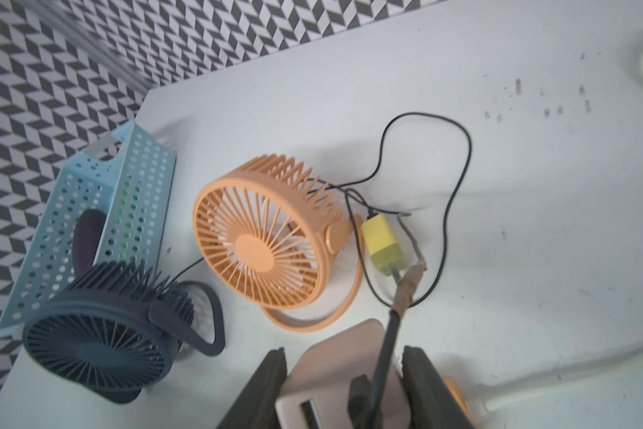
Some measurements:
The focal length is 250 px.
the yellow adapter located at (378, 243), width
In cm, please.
Best guess: 2.6 centimeters.

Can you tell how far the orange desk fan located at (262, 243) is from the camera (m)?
About 0.208 meters.

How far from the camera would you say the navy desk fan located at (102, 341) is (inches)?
It's about 9.3 inches away.

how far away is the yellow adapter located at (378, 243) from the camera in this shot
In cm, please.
Its depth is about 22.5 centimeters.

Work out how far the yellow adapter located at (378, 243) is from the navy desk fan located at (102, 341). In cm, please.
roughly 27.2 centimeters

